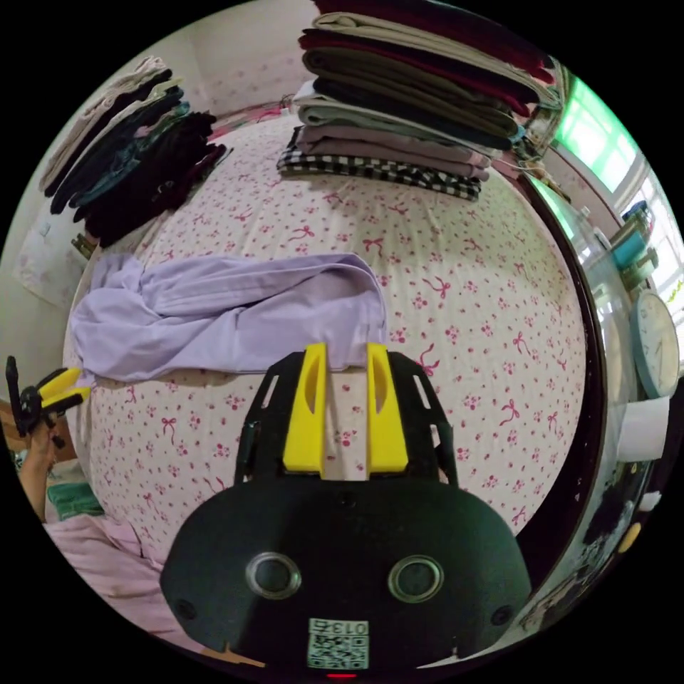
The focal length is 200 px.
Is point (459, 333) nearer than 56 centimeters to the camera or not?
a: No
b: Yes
b: Yes

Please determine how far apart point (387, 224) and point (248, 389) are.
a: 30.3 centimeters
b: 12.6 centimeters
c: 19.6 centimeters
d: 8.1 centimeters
a: 30.3 centimeters

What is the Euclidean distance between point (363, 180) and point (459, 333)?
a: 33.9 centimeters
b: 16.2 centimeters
a: 33.9 centimeters

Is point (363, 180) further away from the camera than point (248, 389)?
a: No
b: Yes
b: Yes

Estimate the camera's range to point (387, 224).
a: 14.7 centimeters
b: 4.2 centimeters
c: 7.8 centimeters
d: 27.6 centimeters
d: 27.6 centimeters

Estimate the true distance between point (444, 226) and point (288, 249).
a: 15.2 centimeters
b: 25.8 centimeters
b: 25.8 centimeters

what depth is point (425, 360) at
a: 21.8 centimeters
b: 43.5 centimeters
a: 21.8 centimeters

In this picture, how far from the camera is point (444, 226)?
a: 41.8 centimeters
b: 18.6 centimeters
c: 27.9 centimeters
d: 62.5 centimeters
c: 27.9 centimeters

